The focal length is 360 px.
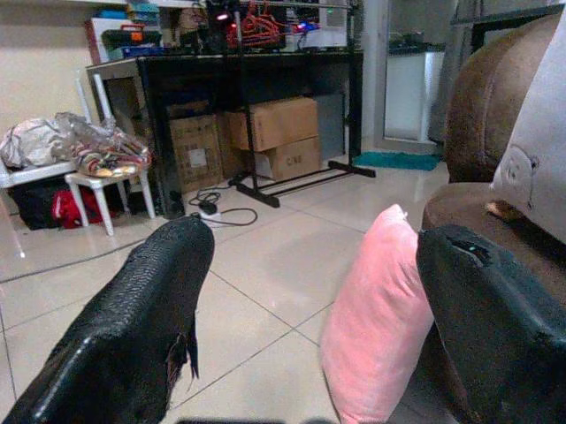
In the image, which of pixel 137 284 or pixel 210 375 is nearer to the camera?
pixel 137 284

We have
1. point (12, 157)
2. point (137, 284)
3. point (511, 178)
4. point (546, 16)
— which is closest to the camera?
point (137, 284)

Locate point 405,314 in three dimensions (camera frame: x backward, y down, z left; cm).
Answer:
(-57.5, 16.5, -18.5)

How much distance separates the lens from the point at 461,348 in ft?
0.267

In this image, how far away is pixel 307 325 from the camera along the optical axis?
3.060ft

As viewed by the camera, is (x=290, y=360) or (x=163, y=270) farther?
(x=290, y=360)

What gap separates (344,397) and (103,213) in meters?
1.218

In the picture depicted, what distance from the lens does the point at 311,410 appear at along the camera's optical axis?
0.708m

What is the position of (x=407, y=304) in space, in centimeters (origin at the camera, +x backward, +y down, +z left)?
(-56.9, 14.7, -18.6)

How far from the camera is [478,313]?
0.073 m

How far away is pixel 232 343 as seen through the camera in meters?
0.890

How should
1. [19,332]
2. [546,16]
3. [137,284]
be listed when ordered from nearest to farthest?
[137,284], [546,16], [19,332]

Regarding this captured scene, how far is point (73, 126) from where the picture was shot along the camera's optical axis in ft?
4.745

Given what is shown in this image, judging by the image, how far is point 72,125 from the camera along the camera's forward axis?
4.760 feet

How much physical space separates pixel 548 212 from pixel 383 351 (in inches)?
12.92

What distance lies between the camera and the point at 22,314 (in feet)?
3.414

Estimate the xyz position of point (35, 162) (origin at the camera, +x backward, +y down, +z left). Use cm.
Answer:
(-157.2, -21.0, 110.8)

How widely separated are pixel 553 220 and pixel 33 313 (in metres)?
1.251

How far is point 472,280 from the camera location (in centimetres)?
7.4

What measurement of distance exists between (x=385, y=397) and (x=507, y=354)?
632 mm

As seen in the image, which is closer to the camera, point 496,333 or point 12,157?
point 496,333

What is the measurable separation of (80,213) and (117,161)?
331 mm

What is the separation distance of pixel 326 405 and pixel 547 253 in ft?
1.613
